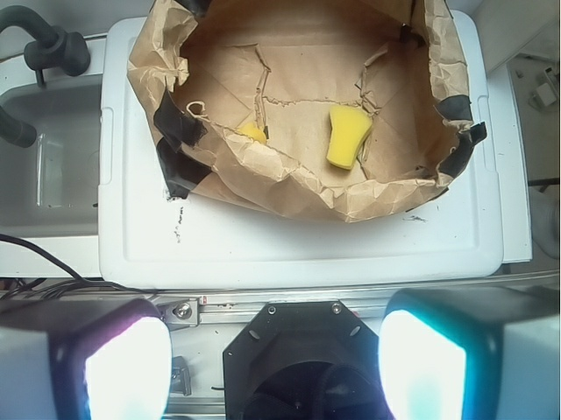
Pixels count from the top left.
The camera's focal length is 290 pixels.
Range to the sponge at x=348, y=136 (inches)?
=> 10.6
Between pixel x=195, y=326 and the sponge at x=348, y=136, how far is it (inches)?
=> 9.4
Give me the depth of pixel x=405, y=262. I need it in inches.
=> 11.3
Distance between pixel x=24, y=46 and pixel x=453, y=145 please
I need it in inches.
=> 18.8
